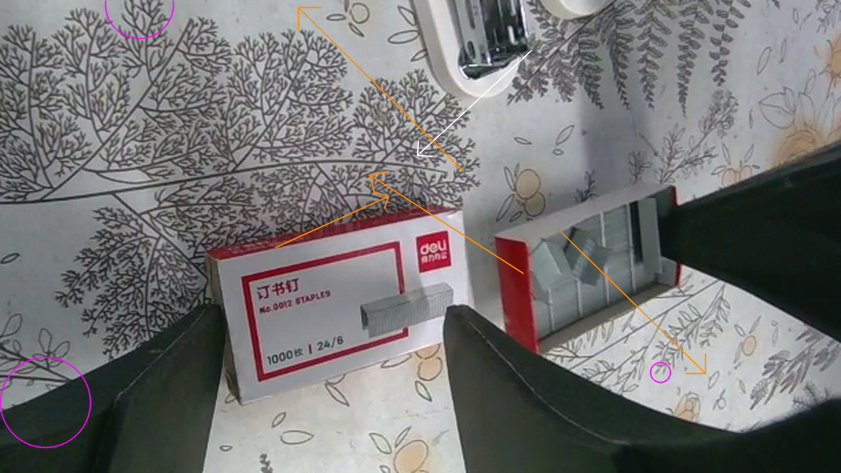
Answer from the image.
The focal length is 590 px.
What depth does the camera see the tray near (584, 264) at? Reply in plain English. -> In camera coordinates, the tray near (584, 264) has a depth of 184 mm.
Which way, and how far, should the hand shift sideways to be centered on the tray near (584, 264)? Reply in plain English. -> The TCP must translate sideways to align with the tray near (584, 264), by 77 mm right.
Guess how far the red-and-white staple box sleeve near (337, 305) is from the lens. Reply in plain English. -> The red-and-white staple box sleeve near (337, 305) lies at roughly 150 mm from the camera.
